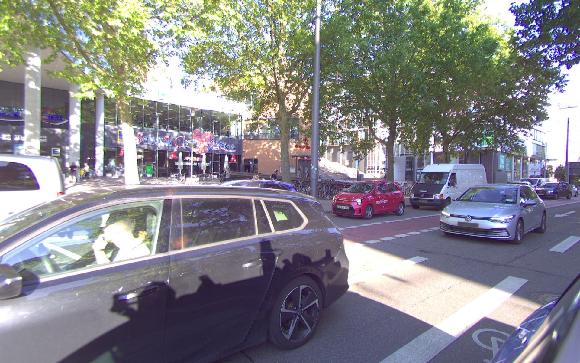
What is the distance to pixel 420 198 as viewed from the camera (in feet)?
52.1

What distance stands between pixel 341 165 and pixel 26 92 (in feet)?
205

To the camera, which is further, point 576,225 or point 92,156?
point 92,156

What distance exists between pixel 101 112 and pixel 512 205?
3859 centimetres

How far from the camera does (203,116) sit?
48.9m

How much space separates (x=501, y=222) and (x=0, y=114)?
38473mm

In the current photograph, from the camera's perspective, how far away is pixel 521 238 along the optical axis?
7.34 meters

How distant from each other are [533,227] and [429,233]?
264 cm

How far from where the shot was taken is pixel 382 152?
71.6 metres

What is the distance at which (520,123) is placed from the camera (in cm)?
2671

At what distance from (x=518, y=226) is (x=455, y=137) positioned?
28.9 meters

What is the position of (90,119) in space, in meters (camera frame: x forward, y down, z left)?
(34.49, -6.50, 22.46)

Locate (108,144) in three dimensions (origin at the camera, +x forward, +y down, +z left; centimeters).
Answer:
(3556, -386, 2110)

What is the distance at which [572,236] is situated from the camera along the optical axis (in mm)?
8112

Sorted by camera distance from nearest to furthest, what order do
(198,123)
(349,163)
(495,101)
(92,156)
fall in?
(495,101) → (92,156) → (198,123) → (349,163)

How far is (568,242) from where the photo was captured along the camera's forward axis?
7.32m

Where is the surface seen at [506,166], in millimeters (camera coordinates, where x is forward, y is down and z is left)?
(54034, -1985, -39646)

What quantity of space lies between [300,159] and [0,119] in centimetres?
3787

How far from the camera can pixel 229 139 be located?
1781 inches

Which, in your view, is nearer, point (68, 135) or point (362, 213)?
point (362, 213)

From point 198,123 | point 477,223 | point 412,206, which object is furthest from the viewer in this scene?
point 198,123

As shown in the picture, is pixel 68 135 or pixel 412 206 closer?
pixel 412 206

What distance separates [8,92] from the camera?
113ft
